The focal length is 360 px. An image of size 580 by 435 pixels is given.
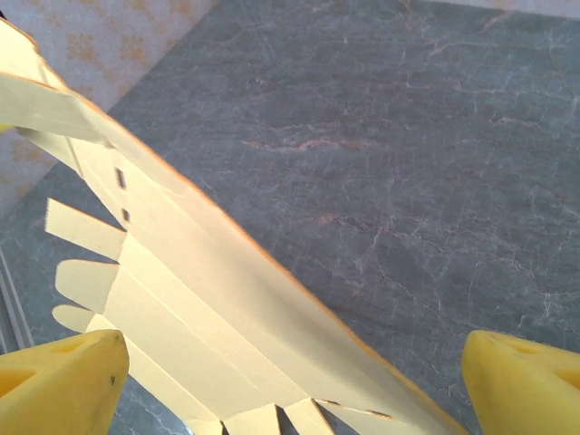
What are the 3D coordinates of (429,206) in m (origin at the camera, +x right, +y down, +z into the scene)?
(0.132, -0.008, 0.346)

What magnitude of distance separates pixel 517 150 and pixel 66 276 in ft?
1.326

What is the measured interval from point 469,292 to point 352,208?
0.138m

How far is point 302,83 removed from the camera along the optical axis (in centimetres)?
50.6

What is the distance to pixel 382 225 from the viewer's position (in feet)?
1.164

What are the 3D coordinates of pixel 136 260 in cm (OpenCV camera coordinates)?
(-9.6, 2.8, 21.6)

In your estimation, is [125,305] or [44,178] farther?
[44,178]

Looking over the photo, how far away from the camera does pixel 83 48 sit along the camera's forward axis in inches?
25.93

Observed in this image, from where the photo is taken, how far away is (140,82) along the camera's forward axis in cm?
70.0

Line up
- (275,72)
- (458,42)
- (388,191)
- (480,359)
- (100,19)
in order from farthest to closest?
(100,19)
(275,72)
(458,42)
(388,191)
(480,359)

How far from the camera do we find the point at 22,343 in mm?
471

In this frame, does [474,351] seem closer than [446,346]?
Yes

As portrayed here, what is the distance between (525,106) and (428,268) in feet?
0.654

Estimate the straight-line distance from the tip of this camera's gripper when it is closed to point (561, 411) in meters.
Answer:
0.056

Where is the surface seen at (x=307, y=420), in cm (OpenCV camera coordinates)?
(0.9, 13.5, 23.2)

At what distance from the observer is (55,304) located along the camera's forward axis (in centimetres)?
48.4

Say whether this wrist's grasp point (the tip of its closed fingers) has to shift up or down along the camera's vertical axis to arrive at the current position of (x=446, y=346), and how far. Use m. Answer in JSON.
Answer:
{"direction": "down", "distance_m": 0.071}

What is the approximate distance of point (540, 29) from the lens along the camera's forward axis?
0.394m

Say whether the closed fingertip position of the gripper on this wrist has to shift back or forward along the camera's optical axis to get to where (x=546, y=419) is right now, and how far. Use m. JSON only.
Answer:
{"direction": "back", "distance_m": 0.029}

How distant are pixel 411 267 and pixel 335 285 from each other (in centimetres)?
7.3

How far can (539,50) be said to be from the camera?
0.382 meters

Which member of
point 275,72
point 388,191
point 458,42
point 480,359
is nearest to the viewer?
point 480,359

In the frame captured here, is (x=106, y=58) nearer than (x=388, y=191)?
No

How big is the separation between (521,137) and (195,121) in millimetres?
444

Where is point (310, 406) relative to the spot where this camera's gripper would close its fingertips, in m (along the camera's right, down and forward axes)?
(0.010, 0.085, 0.127)

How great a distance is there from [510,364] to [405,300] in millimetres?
248

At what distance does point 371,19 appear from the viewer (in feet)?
1.694
